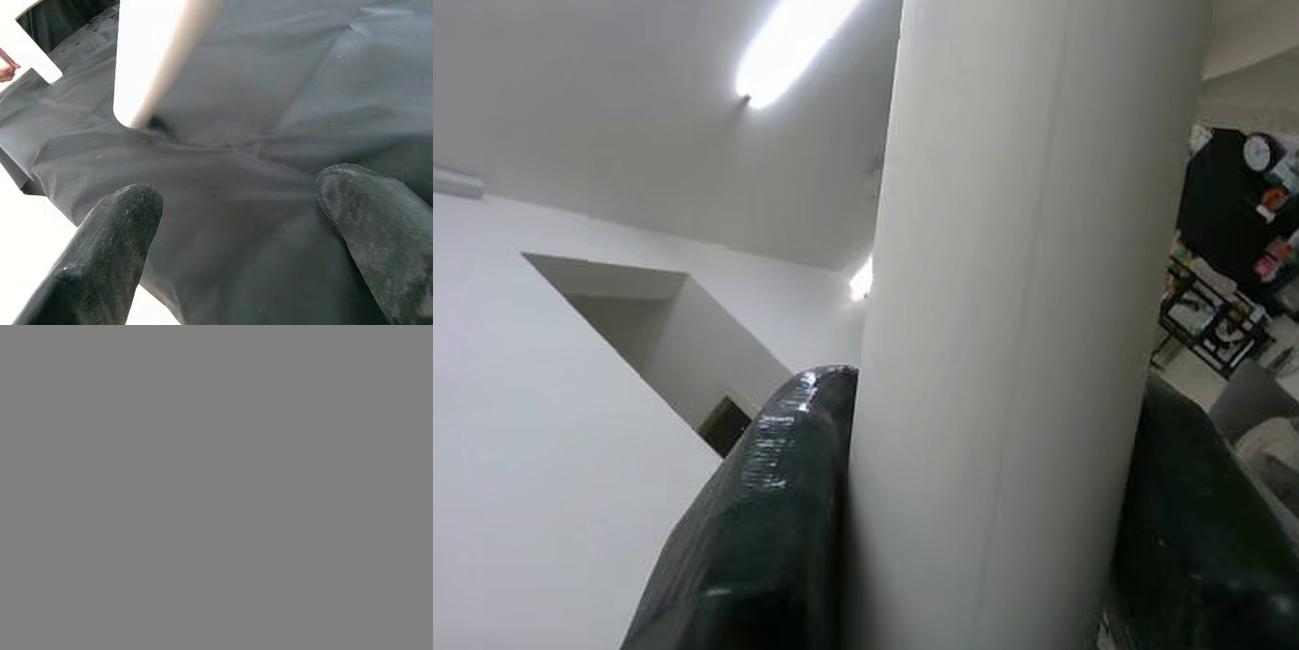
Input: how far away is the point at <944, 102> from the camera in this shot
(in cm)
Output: About 6.4 cm.
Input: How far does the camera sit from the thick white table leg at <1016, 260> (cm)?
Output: About 6.1 cm.
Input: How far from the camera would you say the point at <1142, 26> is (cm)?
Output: About 5.9 cm.
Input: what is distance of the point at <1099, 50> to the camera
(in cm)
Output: About 5.9 cm.
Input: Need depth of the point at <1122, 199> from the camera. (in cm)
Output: About 6.1 cm.
